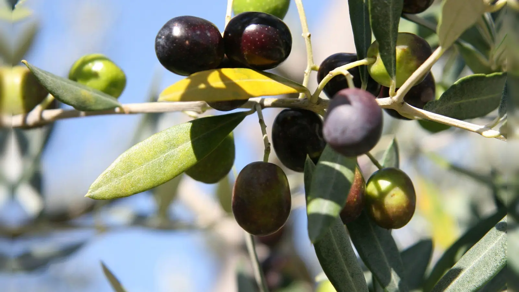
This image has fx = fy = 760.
Query: Quick one: depth of the olive leaf at pixel (x=163, y=156) in inches?
Result: 9.1 inches
Query: Find the depth of the leaf midrib at pixel (x=160, y=156). (Unit: inches)
Result: 9.0 inches
Query: Estimate the actual length of the olive leaf at pixel (x=163, y=156). (Unit: inches)
Result: 2.2 inches
Query: How much does the yellow leaf at pixel (x=230, y=86) measure along its longest side in inches?
Result: 1.5 inches
Query: Tell me if the olive leaf at pixel (x=163, y=156) is wider than 1 inch.
Result: No
Query: Estimate depth: the olive tree branch at pixel (x=250, y=104). (Unit: inches)
Result: 9.8 inches
Query: is the ripening olive at pixel (x=261, y=198) thinner than 1.6 inches across
Result: Yes
Query: longest dimension the leaf midrib at pixel (x=160, y=156)
(Unit: inches)
Result: 2.0 inches
